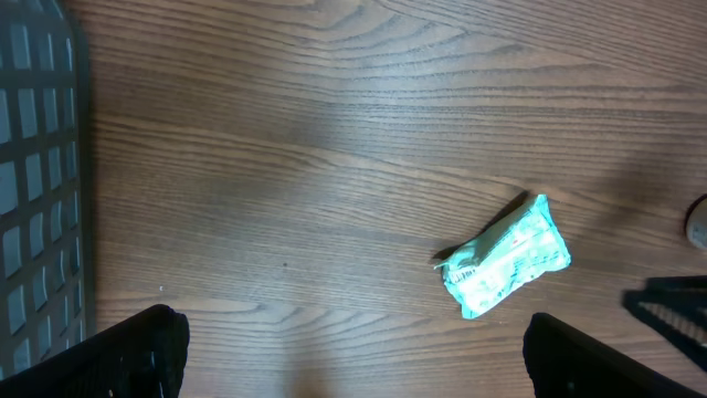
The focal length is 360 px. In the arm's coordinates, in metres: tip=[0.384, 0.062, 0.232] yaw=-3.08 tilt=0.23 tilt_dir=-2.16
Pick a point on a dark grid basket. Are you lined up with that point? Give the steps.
Dark grid basket: pixel (48, 321)
Where the gripper would land: (315, 166)
Gap right in the picture: about -0.183 m
Gap up in the picture: about -0.086 m
Picture right, in the arm's axes = (cos(yaw), sin(yaw)) = (cos(-3.08), sin(-3.08)) = (-0.998, -0.062)
Picture up, in the arm's axes = (-sin(yaw), cos(yaw)) = (0.062, -0.998)
Move = gap right * picture right + gap up * picture up = -0.183 * (-0.998, -0.062) + (-0.086) * (0.062, -0.998) = (0.177, 0.097) m
Goal = tip + move = (0.384, 0.062) + (0.177, 0.097) = (0.561, 0.159) m
Distance to move = sqrt(0.177^2 + 0.097^2) = 0.202 m
Lined up (within 0.02 m)? 0.202 >= 0.02, so no
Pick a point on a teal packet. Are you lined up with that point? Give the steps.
Teal packet: pixel (519, 250)
Where the gripper would land: (315, 166)
Gap right in the picture: about 0.191 m
Gap up in the picture: about -0.077 m
Picture right, in the arm's axes = (cos(yaw), sin(yaw)) = (cos(-3.08), sin(-3.08)) = (-0.998, -0.062)
Picture up, in the arm's axes = (-sin(yaw), cos(yaw)) = (0.062, -0.998)
Move = gap right * picture right + gap up * picture up = 0.191 * (-0.998, -0.062) + (-0.077) * (0.062, -0.998) = (-0.195, 0.065) m
Goal = tip + move = (0.384, 0.062) + (-0.195, 0.065) = (0.189, 0.127) m
Distance to move = sqrt((-0.195)^2 + 0.065^2) = 0.206 m
Lined up (within 0.02 m)? 0.206 >= 0.02, so no
